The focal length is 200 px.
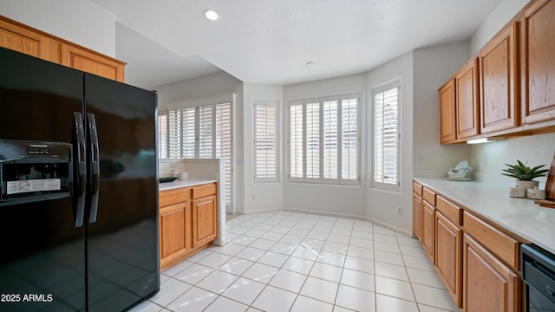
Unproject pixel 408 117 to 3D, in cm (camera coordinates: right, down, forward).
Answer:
(188, -55, 290)

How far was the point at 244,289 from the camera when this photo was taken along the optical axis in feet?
5.96

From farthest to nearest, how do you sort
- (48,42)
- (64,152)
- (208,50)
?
(208,50)
(48,42)
(64,152)

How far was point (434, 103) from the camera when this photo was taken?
9.12 ft

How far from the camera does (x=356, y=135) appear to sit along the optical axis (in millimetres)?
3727

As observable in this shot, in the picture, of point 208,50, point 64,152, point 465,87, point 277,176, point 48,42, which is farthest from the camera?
point 277,176

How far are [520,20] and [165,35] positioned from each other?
3.26 m

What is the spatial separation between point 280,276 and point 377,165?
2.46 m

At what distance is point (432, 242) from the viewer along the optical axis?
1993 millimetres

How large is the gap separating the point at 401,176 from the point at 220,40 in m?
3.18

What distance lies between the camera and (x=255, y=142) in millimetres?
4211

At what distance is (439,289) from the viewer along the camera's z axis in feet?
5.81

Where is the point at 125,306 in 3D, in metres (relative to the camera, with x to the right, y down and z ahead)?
(-1.14, 1.12, 1.51)

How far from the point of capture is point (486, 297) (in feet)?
3.63

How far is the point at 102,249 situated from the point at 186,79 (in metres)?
4.12

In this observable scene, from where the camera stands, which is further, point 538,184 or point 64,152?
point 538,184

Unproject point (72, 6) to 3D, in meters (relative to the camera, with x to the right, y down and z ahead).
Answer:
(-1.84, -1.34, 1.81)

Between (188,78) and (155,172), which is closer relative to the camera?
(155,172)

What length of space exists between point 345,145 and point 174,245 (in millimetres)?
3122

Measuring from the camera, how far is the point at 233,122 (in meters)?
4.18

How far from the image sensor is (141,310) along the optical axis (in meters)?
1.57

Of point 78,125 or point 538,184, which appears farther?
point 538,184

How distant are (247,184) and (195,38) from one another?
2.64 metres
